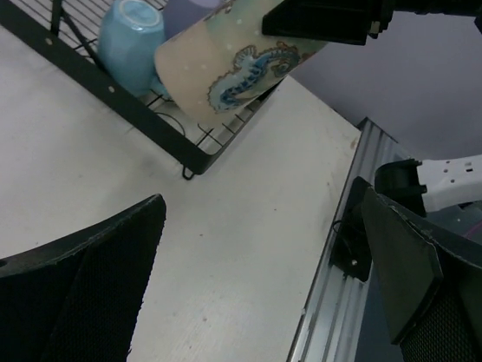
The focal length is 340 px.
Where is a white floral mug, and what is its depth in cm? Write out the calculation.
Location: (218, 65)
Opposite edges: (215, 10), (266, 89)
Span in the image = √((266 - 215)² + (89 - 10)²) = 94 px
True span ≈ 7.9 cm
Distance = focal length · true span / span in the image = 340 · 7.9 / 94 = 28.6 cm
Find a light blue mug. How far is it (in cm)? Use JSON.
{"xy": [132, 29], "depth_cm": 39.0}
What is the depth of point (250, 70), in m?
0.288
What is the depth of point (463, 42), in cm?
63.5
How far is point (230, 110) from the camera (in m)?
0.317
